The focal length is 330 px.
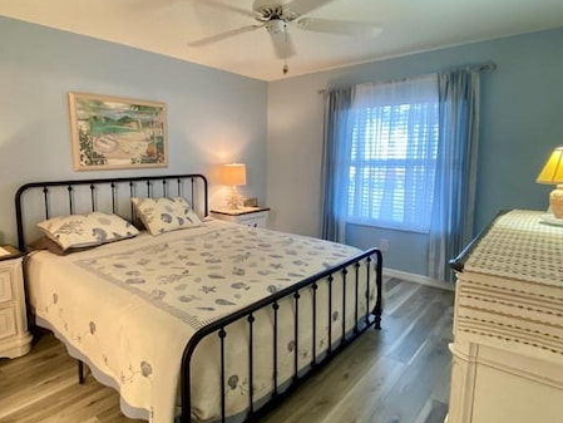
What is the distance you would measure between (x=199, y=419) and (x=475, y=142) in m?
3.38

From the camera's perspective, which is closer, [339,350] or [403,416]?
[403,416]

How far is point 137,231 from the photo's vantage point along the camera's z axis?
9.58ft

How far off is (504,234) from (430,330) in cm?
145

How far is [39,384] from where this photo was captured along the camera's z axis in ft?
6.61

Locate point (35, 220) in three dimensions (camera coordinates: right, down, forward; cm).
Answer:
(-212, 7, 260)

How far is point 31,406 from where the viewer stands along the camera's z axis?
1835 mm

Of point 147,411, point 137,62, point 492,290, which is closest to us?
point 492,290

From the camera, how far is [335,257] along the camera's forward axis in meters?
2.54

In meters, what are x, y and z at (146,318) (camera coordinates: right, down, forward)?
(-0.65, 0.50, 1.52)

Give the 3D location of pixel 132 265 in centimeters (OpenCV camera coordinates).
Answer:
(-103, 37, 218)

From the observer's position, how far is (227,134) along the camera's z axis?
14.0 ft

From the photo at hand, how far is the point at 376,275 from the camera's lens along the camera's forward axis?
9.40 ft

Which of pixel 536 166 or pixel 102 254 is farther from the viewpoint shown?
pixel 536 166

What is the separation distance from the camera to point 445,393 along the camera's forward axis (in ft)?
7.30

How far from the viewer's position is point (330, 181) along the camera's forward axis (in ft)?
14.3

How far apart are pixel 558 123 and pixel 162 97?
3.72m

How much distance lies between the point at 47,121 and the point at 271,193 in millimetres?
3153

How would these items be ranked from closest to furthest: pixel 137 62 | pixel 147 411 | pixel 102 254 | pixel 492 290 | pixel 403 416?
pixel 492 290 → pixel 147 411 → pixel 403 416 → pixel 102 254 → pixel 137 62

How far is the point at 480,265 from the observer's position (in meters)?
1.20

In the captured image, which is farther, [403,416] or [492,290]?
[403,416]

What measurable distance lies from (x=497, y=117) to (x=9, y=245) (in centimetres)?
451

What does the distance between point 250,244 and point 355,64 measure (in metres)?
2.66
